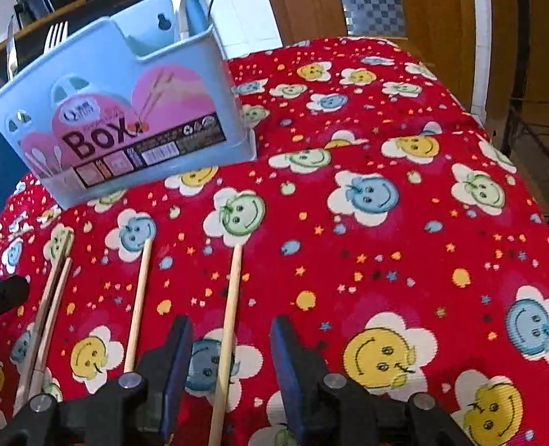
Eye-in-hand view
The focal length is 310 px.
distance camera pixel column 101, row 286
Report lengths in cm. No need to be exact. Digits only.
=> 17
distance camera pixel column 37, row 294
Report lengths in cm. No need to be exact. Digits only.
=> 18
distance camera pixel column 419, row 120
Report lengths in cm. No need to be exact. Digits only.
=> 21
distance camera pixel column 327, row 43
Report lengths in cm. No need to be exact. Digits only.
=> 34
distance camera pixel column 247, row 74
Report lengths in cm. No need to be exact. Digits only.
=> 34
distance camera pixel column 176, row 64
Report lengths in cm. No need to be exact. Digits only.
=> 16
